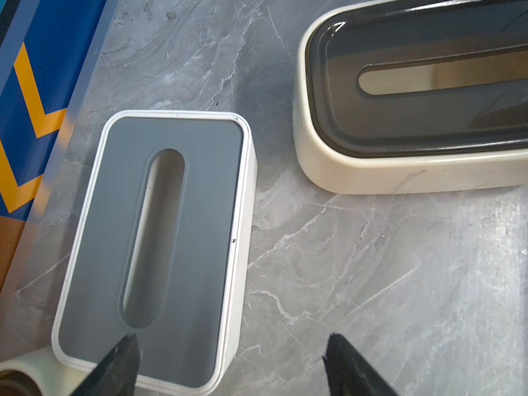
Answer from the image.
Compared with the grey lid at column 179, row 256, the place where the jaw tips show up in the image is lower.
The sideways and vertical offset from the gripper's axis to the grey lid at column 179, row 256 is 3.8 centimetres to the left and 3.0 centimetres down.
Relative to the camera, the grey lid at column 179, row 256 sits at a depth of 18.6 centimetres.
